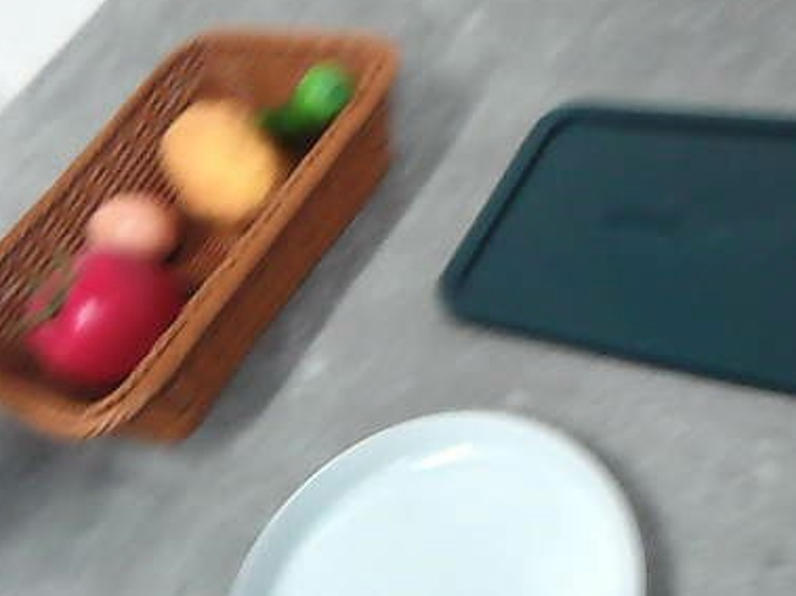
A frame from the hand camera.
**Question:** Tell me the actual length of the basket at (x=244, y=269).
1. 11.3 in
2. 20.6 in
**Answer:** 1

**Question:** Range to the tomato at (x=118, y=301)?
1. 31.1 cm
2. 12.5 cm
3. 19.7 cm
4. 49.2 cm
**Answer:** 4

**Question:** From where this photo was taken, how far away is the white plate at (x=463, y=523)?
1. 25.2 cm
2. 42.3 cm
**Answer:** 2

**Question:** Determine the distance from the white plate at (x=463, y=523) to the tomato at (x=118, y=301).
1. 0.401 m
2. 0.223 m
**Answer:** 2

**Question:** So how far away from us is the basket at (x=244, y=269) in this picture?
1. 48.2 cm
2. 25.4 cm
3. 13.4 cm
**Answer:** 1

